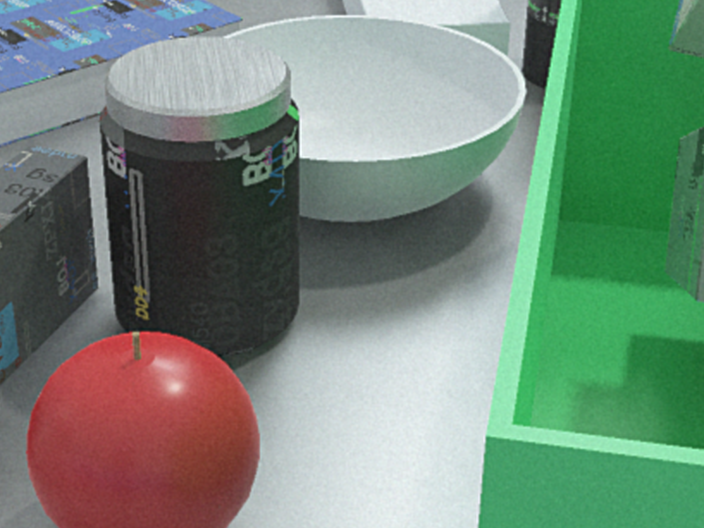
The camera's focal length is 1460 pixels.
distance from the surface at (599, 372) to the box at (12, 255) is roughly 25.1 centimetres
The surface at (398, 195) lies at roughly 68.7 centimetres from the camera.
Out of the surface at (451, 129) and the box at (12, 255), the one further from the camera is the surface at (451, 129).
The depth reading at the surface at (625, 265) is 70.0 centimetres.
